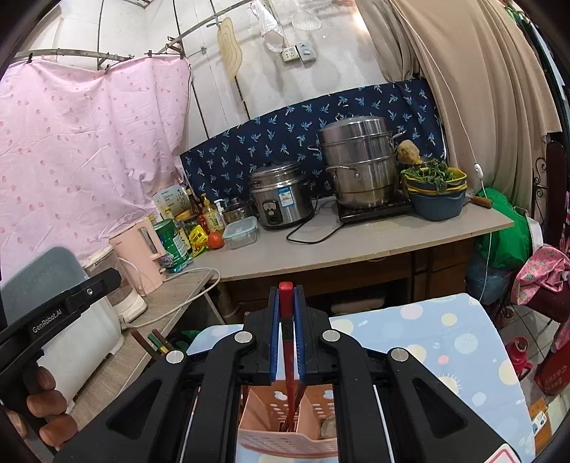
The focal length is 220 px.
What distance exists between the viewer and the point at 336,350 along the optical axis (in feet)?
0.219

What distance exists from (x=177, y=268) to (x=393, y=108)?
122.2 cm

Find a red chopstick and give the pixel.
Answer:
(286, 342)

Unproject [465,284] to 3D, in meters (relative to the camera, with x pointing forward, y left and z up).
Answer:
(0.732, -0.797, -0.201)

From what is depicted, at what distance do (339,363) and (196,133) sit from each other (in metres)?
1.427

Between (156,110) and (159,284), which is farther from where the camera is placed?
(156,110)

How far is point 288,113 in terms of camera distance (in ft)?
3.132

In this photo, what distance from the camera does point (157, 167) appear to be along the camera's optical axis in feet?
3.219

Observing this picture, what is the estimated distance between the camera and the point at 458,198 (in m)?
0.529

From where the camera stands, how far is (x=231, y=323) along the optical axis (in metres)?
0.862

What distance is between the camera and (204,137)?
3.849ft

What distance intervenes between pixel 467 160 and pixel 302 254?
2.938ft

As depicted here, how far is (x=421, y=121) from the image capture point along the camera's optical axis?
30.45 inches

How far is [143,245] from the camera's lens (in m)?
0.657

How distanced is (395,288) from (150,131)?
1.412 metres

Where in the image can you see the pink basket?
[285, 436]

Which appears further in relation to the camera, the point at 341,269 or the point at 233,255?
the point at 233,255

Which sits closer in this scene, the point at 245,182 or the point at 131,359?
the point at 131,359

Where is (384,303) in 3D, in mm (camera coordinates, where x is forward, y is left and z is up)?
(1036, -510, -336)
